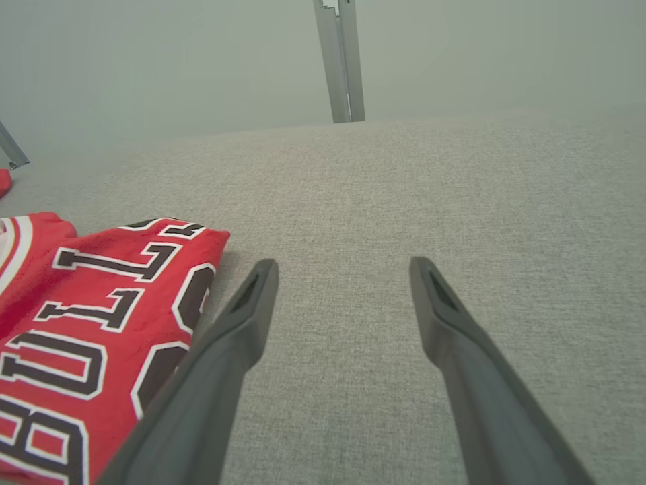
(1) What's the 3D distance the point at (583, 80) to the point at (380, 316)?
A: 119.8 centimeters B: 69.5 centimeters
Solution: B
(2) depth of the point at (125, 415)
A: 7.3 centimeters B: 15.0 centimeters
Solution: B
(3) Could you work out the distance between the point at (359, 281) and the point at (276, 173)?
A: 8.0 centimeters B: 16.3 centimeters C: 3.9 centimeters
Solution: B
(4) How far does the camera sit from the point at (380, 316)?
A: 8.3 centimeters B: 18.2 centimeters
Solution: B
(5) the depth at the point at (583, 80)?
A: 495.3 centimeters B: 58.4 centimeters C: 242.9 centimeters D: 119.1 centimeters
Solution: B
(6) Am I right that the point at (169, 92) is closer to the camera than the point at (359, 281), or not?
A: No B: Yes
Solution: A
